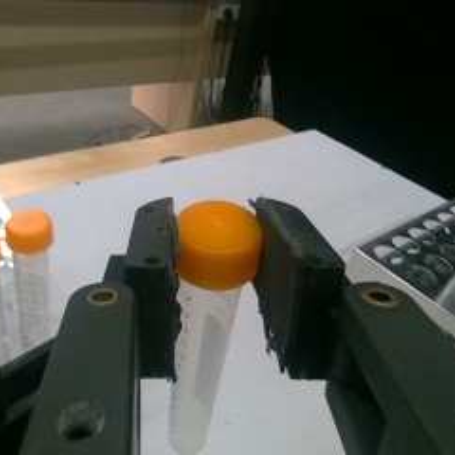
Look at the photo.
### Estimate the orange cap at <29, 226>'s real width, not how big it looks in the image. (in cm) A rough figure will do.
approximately 2 centimetres

